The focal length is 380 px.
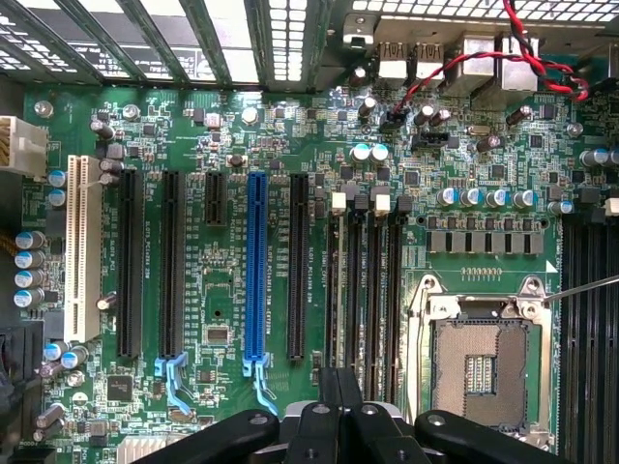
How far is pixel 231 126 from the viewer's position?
0.193m

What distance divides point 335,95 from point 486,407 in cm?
18.1

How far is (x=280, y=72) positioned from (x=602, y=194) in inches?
7.17

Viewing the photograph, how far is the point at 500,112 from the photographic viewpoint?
0.201 m

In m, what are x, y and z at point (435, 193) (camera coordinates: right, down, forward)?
(0.066, -0.022, 0.199)

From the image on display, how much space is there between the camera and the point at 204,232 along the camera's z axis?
0.631 feet

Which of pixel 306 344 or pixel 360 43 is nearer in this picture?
pixel 360 43

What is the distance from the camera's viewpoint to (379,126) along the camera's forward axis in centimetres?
19.7

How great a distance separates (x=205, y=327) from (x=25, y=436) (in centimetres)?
9.9

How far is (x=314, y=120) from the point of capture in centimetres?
19.6

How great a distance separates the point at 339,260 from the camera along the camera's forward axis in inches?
7.68

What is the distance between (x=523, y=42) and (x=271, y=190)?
127mm

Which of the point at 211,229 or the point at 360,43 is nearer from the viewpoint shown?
the point at 360,43

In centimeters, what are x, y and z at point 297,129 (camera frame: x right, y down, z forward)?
(-0.6, -5.5, 19.5)

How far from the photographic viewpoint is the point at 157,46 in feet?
0.498

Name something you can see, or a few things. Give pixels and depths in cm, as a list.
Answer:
- open CPU socket (480, 362): 19.8 cm

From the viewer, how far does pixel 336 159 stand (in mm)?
196
